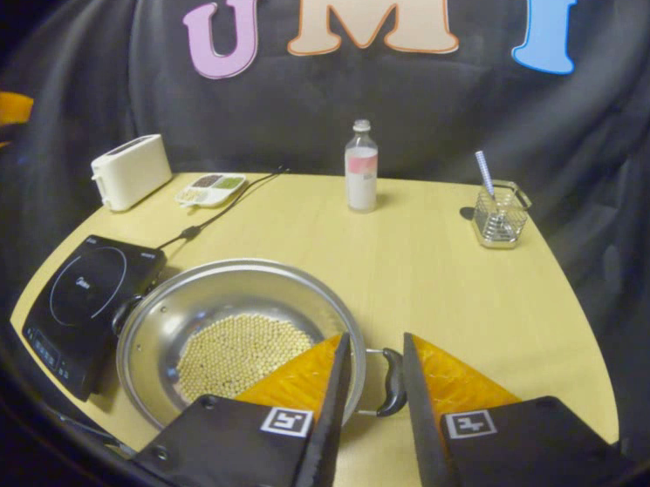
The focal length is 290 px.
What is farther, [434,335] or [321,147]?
[321,147]

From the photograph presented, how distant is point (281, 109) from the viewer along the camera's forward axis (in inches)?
24.24

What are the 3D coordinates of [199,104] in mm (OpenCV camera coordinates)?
(-378, -423, 645)

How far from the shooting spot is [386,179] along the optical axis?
26.39 inches

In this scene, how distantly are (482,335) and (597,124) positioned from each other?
65.1 centimetres

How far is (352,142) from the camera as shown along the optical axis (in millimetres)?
489

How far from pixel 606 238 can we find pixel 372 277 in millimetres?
775

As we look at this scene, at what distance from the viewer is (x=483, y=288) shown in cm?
34.7

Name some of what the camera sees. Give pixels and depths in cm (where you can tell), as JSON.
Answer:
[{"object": "induction cooktop", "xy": [85, 299]}, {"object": "pot", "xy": [235, 335], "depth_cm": 32.3}]

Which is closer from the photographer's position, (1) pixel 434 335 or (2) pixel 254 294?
(1) pixel 434 335

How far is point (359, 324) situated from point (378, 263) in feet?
0.417

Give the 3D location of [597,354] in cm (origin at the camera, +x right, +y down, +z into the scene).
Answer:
(33.0, 17.8, 20.3)

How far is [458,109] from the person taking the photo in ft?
1.645

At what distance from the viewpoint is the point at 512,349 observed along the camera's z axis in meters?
0.256

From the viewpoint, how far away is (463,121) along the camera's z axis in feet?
1.698

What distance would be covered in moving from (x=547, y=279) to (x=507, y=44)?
0.549 m

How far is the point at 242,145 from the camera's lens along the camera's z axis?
71.6 centimetres

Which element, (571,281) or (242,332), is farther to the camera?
(571,281)
